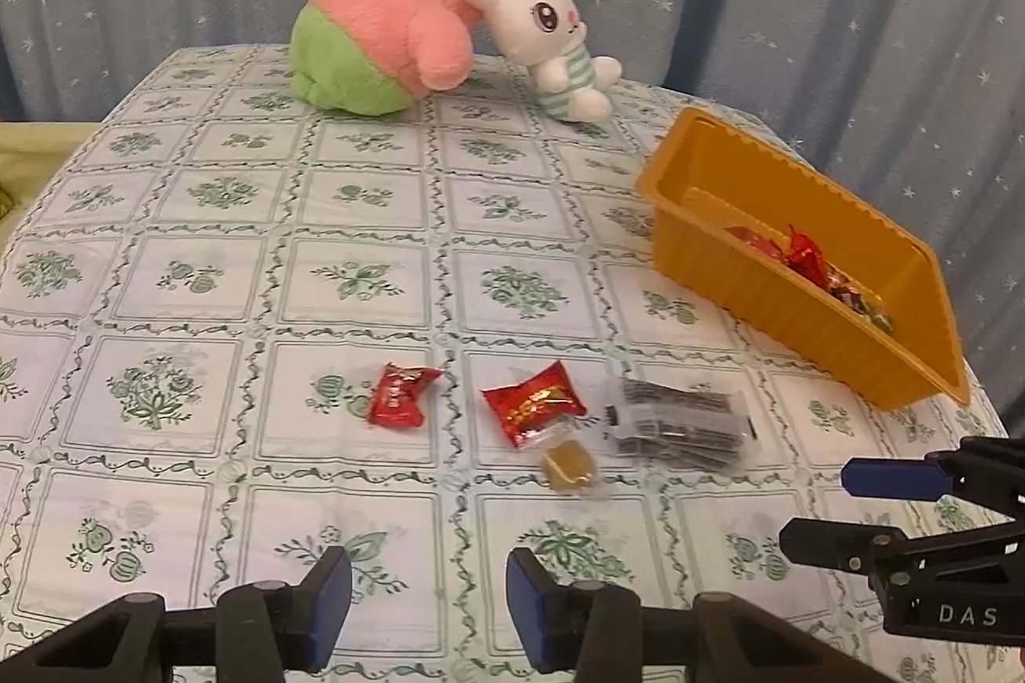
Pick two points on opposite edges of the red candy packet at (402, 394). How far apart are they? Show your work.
Actual span ≈ 2.9 cm
Opposite edges: (391, 427), (412, 368)
Span in the image = √((412 - 391)² + (427 - 368)²) = 63 px
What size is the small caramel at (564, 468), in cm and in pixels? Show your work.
Actual span ≈ 2.3 cm
Opposite edges: (546, 477), (591, 456)
Span in the image = √((591 - 546)² + (477 - 456)²) = 50 px
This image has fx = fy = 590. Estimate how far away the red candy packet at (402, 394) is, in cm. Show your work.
Depth = focal length × actual span / span in the image = 590 × 2.9 / 63 = 27.2 cm
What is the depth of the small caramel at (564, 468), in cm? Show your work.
Depth = focal length × actual span / span in the image = 590 × 2.3 / 50 = 27.1 cm
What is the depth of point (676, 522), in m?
0.26
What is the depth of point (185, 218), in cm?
35.1
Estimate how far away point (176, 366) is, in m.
0.28
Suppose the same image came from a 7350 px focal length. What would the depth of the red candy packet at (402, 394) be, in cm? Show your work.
Depth = focal length × actual span / span in the image = 7350 × 2.9 / 63 = 338.3 cm
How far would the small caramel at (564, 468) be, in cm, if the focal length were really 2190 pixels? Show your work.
Depth = focal length × actual span / span in the image = 2190 × 2.3 / 50 = 100.7 cm
